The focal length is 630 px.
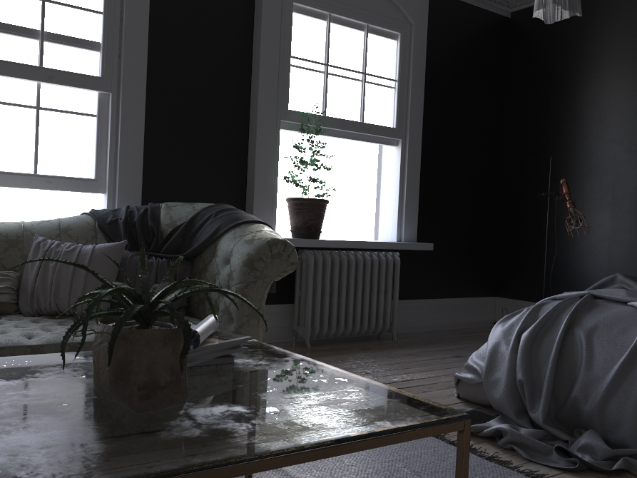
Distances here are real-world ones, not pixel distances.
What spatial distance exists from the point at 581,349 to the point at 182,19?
12.2 ft

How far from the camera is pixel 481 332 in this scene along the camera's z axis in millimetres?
6619

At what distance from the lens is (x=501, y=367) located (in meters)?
3.45

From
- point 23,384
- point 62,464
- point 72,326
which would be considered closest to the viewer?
point 62,464

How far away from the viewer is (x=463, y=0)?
666 cm

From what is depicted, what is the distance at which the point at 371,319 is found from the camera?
5.64m

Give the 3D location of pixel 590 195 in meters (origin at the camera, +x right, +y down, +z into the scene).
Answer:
(2.68, -0.43, 6.23)

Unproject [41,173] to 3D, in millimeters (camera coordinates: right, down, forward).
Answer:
(-1905, -448, 4353)

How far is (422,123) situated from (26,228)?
3832 millimetres

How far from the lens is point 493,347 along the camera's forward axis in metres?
3.57

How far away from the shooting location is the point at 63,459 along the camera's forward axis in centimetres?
114

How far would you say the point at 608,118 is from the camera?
6.10 m

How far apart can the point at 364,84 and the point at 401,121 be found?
21.5 inches

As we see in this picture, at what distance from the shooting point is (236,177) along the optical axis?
5.24 meters

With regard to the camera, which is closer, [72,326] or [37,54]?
[72,326]

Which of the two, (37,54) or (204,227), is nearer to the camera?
(204,227)

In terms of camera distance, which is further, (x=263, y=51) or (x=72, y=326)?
(x=263, y=51)

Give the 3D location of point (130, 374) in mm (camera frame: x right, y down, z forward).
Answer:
(-424, 306, 1426)

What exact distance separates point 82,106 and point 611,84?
4.80m

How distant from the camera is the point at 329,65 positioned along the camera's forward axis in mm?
5613

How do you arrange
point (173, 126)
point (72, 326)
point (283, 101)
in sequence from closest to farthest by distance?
point (72, 326) < point (173, 126) < point (283, 101)

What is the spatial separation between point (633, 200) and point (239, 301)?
420 centimetres

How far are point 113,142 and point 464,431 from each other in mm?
3702
